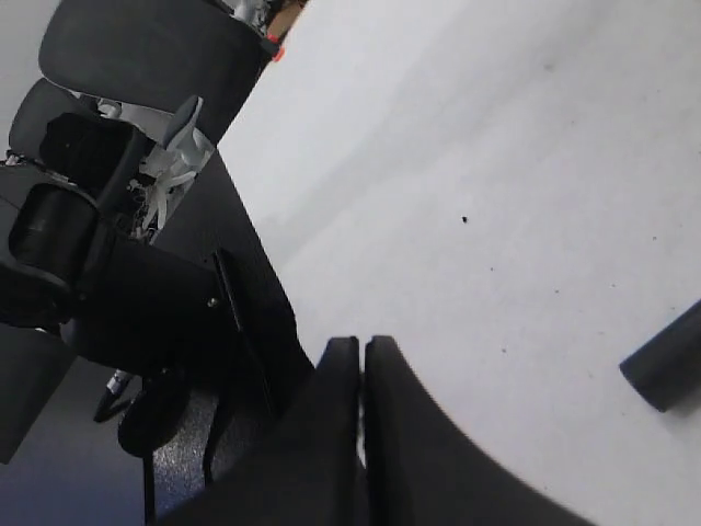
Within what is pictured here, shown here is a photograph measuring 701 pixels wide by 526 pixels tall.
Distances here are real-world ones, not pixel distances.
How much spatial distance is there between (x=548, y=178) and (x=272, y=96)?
1.291 ft

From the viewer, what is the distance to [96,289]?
0.369 metres

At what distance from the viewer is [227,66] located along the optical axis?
1.710 meters

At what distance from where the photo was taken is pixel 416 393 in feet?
0.302

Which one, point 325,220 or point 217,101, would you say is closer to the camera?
point 325,220

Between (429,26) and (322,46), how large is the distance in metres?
0.170

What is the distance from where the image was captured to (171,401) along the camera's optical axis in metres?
0.405

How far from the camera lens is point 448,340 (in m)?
0.239

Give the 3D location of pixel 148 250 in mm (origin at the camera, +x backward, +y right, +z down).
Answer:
(-408, -159, 8)

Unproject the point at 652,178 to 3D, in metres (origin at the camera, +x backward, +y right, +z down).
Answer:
(-0.199, 0.108, -0.023)

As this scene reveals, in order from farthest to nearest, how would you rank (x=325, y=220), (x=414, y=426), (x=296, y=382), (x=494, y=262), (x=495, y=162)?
(x=325, y=220) → (x=296, y=382) → (x=495, y=162) → (x=494, y=262) → (x=414, y=426)

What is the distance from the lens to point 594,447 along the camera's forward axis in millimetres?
174

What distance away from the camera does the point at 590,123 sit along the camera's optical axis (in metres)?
0.232

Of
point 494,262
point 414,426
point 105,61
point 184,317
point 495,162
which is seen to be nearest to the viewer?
point 414,426

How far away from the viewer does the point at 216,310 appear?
0.414 metres

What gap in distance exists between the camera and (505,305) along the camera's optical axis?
0.734ft

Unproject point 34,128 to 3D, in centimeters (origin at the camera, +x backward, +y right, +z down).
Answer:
(-349.3, -208.9, -71.9)

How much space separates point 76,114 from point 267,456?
4.037m

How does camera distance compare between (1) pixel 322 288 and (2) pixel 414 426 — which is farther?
(1) pixel 322 288

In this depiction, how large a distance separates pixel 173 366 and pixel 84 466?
19.6 cm

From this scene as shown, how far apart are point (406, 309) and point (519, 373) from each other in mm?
75

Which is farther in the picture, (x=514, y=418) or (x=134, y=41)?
(x=134, y=41)
